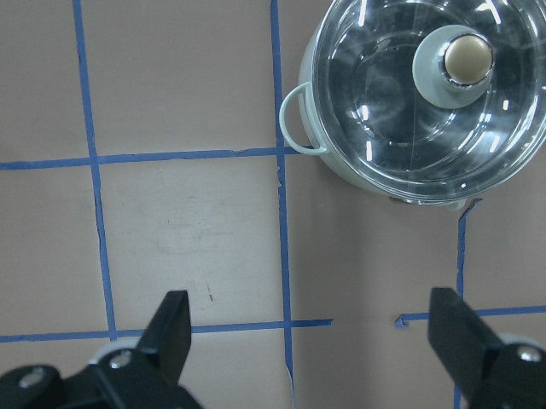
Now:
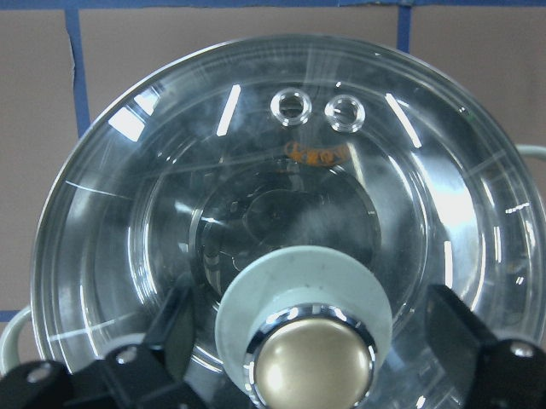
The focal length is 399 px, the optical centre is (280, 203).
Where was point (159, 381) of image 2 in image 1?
on the gripper
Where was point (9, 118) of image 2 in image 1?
[231, 25]
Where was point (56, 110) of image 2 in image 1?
[259, 19]
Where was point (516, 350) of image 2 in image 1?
on the gripper
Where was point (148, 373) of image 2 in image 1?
on the gripper
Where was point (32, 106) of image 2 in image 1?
[245, 17]
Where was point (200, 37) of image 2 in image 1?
out of view
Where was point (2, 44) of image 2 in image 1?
out of view
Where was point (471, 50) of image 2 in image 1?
out of view
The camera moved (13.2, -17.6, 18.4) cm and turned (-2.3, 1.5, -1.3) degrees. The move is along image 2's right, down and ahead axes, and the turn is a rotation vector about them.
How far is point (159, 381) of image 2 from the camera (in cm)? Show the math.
Same point in image 1: it moves with the camera, so can't triangulate
Depth by eye ≈ 8.8 cm
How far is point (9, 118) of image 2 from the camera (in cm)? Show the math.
Same point in image 1: (231, 25)
Lens distortion: small
Without the rotation = (231, 25) rotated by (2.3, -1.5, 1.3) degrees = (224, 4)
Parallax in x = 224 - 9 = 215 px
Pixels from centre = 224 - 280 = -56 px
Depth = (focal length × move right - pixels from centre × move ahead) / parallax = (399 × 13.2 - (-56) × 18.4) / 215 = (5266.8 - (-1030.4)) / 215 = 6297.2 / 215 = 29.3 cm
